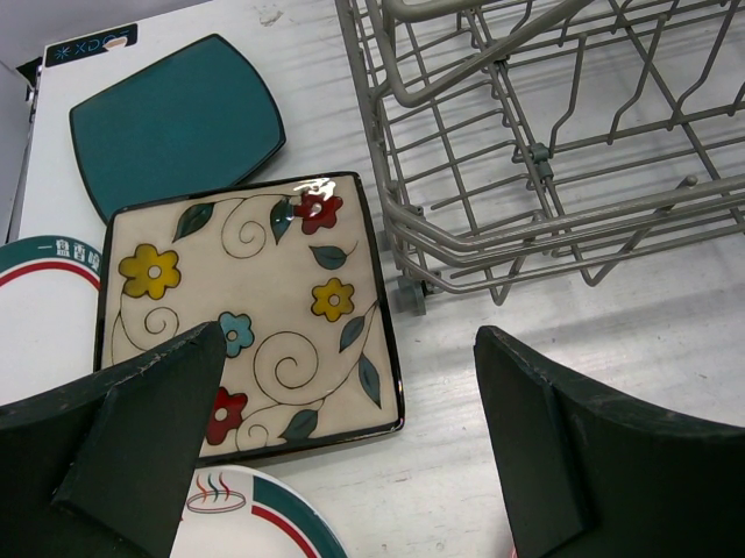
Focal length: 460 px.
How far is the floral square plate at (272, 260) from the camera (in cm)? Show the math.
True span ≈ 21.2 cm
Edges: (97, 347), (385, 298)
Apparent span = sqrt((385 - 97)^2 + (347 - 298)^2) = 292 px
Depth = focal length * true span / apparent span = 460 * 21.2 / 292 = 33.4 cm
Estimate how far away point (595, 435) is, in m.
0.07
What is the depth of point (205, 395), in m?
0.13
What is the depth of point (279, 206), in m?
0.37
